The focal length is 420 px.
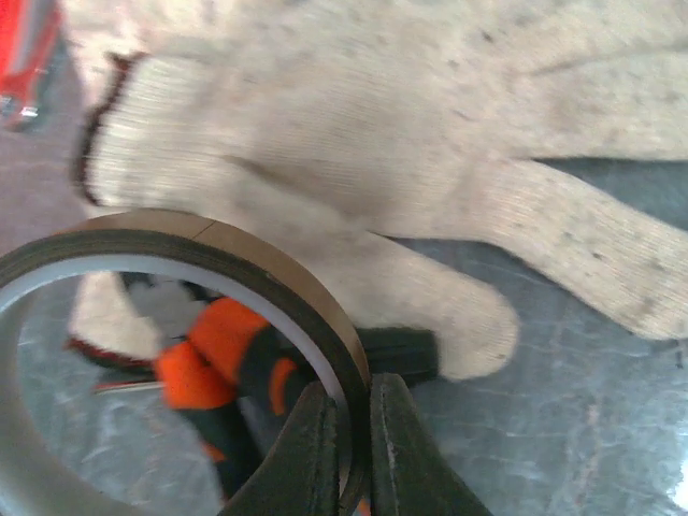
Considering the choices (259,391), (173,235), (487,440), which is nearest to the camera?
(173,235)

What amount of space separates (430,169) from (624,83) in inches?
2.25

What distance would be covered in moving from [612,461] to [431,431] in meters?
0.080

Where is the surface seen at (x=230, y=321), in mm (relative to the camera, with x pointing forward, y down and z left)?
(104, 16, 27)

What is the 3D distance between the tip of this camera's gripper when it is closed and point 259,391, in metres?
0.021

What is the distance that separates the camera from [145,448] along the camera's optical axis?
0.538ft

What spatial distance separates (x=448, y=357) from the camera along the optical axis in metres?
0.124

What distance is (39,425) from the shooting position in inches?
7.28

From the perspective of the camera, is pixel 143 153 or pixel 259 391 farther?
pixel 143 153

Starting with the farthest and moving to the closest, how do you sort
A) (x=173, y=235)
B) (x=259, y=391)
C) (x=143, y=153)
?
1. (x=143, y=153)
2. (x=259, y=391)
3. (x=173, y=235)

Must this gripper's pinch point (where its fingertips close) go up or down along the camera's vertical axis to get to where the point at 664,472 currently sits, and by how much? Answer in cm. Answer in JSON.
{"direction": "down", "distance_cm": 2.3}

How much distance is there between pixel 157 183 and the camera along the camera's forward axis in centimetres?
14.1

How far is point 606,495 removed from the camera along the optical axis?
111 mm

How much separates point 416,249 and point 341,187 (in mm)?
31

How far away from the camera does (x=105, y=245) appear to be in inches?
2.84

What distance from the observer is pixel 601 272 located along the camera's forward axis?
115 mm

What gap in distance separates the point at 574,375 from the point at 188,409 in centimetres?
10.5

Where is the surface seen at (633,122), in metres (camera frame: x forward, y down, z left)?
(0.113, -0.037, -0.080)

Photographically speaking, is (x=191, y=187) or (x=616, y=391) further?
(x=191, y=187)

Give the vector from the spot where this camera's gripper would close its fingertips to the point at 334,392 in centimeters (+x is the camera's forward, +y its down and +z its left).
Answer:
(-1.6, -0.7, 0.2)

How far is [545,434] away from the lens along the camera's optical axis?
4.62 inches

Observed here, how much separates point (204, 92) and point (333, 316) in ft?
0.333

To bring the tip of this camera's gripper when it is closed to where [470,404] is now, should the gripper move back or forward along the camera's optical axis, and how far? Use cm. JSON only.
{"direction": "forward", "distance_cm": 2.9}

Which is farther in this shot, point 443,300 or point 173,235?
point 443,300

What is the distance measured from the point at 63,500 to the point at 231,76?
0.138 metres

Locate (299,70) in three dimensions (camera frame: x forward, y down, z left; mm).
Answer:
(135, -60, 14)

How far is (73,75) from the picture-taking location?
204 millimetres
